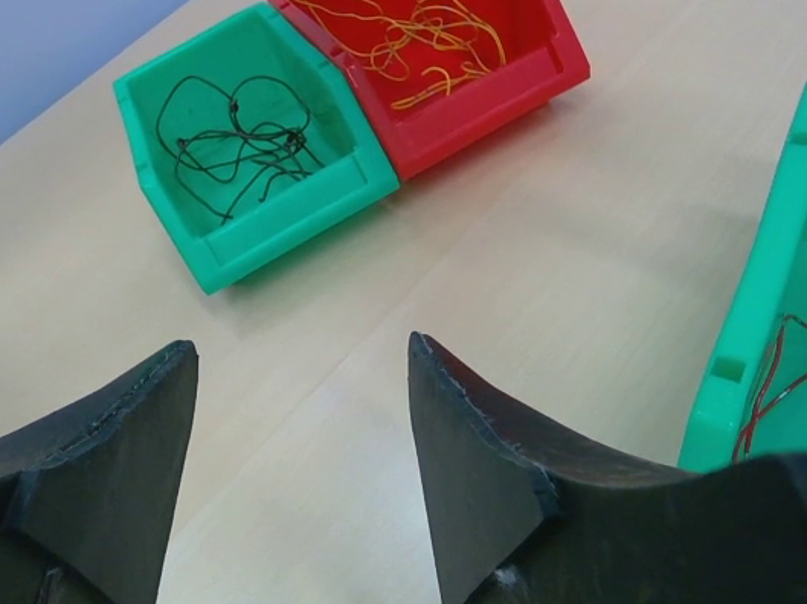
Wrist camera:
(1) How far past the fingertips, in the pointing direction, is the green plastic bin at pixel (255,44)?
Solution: Only counting the approach direction, the green plastic bin at pixel (255,44) is forward of the fingertip plane by 30.1 cm.
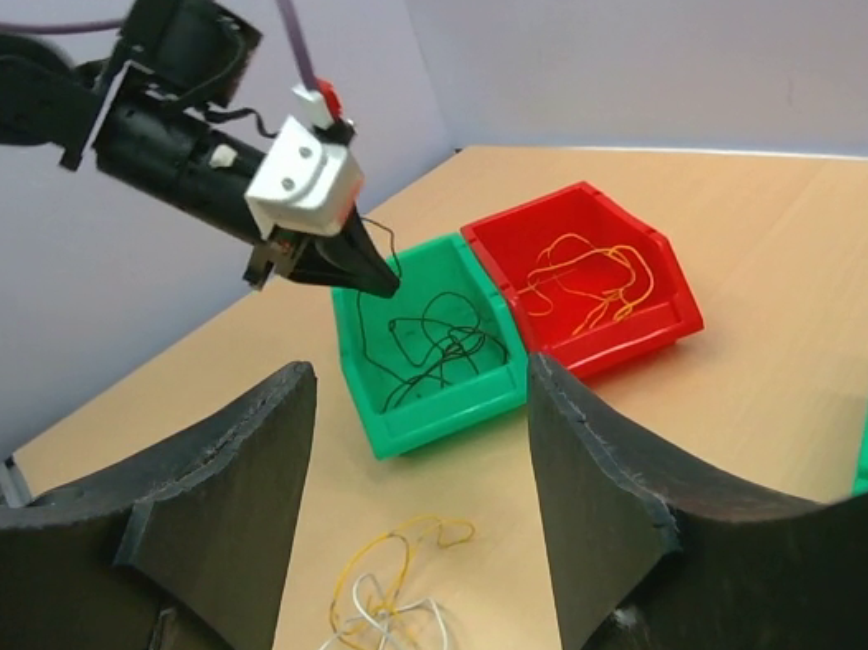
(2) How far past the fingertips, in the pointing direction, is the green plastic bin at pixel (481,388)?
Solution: Only counting the approach direction, the green plastic bin at pixel (481,388) is forward of the fingertip plane by 14.9 cm.
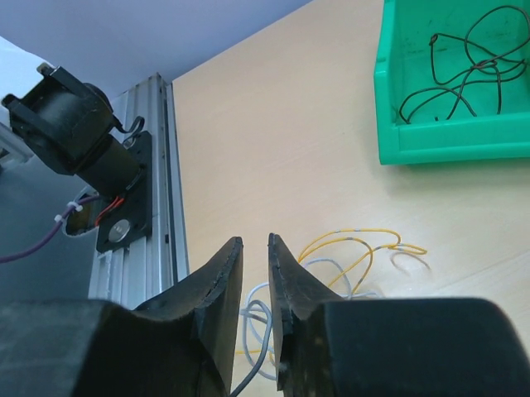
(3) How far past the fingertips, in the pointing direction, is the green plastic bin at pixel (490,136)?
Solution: Only counting the approach direction, the green plastic bin at pixel (490,136) is forward of the fingertip plane by 9.0 cm.
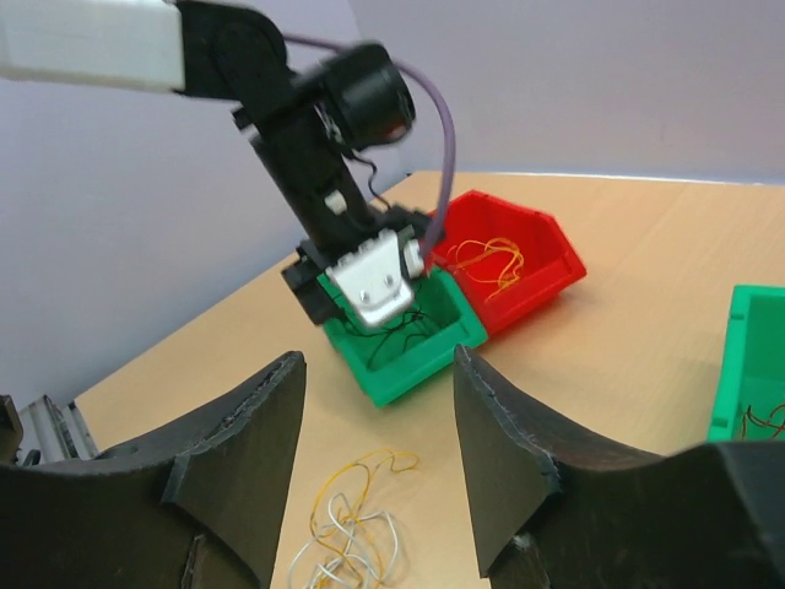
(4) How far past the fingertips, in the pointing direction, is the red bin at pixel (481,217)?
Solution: Only counting the approach direction, the red bin at pixel (481,217) is forward of the fingertip plane by 35.6 cm.
